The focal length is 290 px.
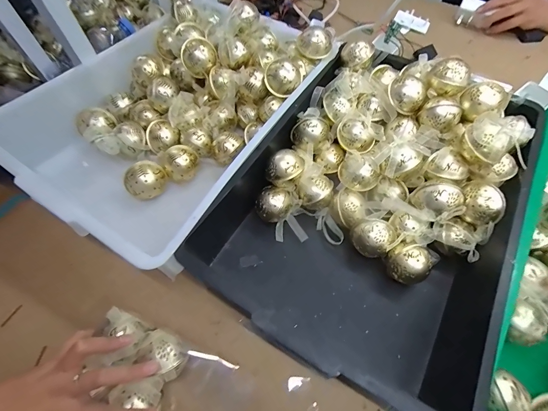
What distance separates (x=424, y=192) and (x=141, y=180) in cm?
39.6

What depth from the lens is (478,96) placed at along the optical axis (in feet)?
1.34

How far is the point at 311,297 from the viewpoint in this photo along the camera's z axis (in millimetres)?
400

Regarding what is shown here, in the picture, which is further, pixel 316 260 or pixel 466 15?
pixel 466 15

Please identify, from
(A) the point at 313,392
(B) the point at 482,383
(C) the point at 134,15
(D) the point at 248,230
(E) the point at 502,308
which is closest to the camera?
(B) the point at 482,383

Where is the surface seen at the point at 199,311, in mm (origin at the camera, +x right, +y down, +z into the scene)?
(-99, 142, 384)

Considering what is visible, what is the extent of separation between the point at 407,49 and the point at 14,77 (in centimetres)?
82.2

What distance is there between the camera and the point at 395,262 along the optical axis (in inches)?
14.98

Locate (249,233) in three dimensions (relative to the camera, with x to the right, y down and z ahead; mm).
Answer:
(-38, 44, 445)

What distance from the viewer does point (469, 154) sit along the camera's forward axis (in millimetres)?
386

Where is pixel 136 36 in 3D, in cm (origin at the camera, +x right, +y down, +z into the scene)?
(-24.9, -30.5, 52.0)

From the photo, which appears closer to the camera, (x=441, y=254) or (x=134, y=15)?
(x=441, y=254)

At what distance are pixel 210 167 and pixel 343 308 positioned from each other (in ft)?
0.99

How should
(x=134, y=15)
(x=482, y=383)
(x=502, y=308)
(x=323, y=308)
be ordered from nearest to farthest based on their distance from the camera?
(x=482, y=383), (x=502, y=308), (x=323, y=308), (x=134, y=15)

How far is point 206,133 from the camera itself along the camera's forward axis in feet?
1.58

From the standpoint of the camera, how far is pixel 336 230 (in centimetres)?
42.7

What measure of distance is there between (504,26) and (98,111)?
2.983ft

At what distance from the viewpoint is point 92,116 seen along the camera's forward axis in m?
0.47

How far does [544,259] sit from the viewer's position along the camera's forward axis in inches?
15.01

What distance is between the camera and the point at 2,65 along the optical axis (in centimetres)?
56.1

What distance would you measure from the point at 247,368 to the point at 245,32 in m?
0.54

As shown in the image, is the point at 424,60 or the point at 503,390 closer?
the point at 503,390

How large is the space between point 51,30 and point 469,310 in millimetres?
875
